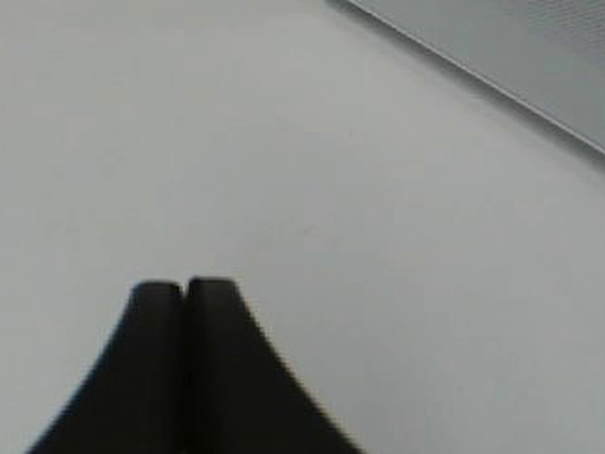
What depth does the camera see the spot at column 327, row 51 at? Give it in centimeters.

roughly 51.8 centimetres

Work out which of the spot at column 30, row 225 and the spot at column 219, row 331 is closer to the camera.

the spot at column 219, row 331

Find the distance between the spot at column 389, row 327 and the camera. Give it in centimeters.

roughly 41.7 centimetres

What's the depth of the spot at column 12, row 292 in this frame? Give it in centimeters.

roughly 41.8 centimetres

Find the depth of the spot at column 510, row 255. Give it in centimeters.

roughly 44.2 centimetres

